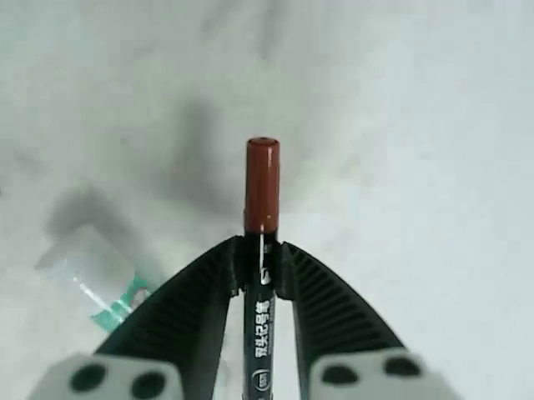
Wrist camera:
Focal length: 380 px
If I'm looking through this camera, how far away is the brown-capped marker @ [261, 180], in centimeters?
11.6 centimeters.
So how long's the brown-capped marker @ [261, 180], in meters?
0.030 meters.
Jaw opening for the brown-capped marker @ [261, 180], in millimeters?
11 millimeters.
